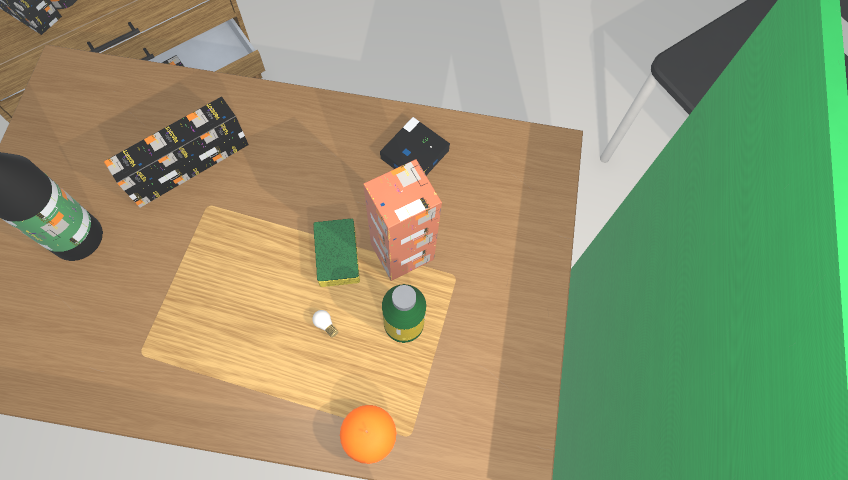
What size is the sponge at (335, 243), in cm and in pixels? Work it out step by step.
Physical span ≈ 9.7 cm
Edge pixels: (333, 220), (339, 284)
Apparent span = √((339 - 333)² + (284 - 220)²) = 64 px
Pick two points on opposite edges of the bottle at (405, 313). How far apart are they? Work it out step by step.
Physical span ≈ 5.5 cm
Edge pixels: (382, 313), (425, 313)
Apparent span = 425 - 382 = 43 px
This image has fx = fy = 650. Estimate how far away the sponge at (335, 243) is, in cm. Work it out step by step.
Distance = focal length · physical span / apparent span = 650 · 9.7 / 64 = 98.5 cm
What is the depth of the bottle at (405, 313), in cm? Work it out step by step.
Distance = focal length · physical span / apparent span = 650 · 5.5 / 43 = 83.1 cm
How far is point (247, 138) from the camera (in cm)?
103.2
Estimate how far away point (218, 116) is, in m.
0.946
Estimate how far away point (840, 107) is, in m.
0.615
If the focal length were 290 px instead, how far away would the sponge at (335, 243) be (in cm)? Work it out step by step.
Distance = focal length · physical span / apparent span = 290 · 9.7 / 64 = 44.0 cm
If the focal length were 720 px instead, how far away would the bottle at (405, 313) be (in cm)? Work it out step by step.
Distance = focal length · physical span / apparent span = 720 · 5.5 / 43 = 92.1 cm
